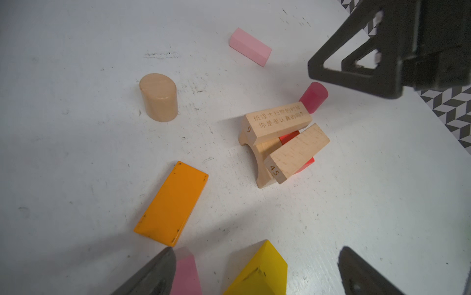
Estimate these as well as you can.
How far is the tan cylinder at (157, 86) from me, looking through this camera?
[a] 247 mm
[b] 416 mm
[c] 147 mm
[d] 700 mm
c
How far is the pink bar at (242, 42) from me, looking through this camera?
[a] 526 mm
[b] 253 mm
b
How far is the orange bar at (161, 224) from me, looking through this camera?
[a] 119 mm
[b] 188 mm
a
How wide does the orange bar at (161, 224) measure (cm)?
2.9 cm.
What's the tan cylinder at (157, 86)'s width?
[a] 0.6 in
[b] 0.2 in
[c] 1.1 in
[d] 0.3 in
c
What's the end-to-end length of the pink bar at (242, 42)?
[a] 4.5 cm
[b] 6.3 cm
b
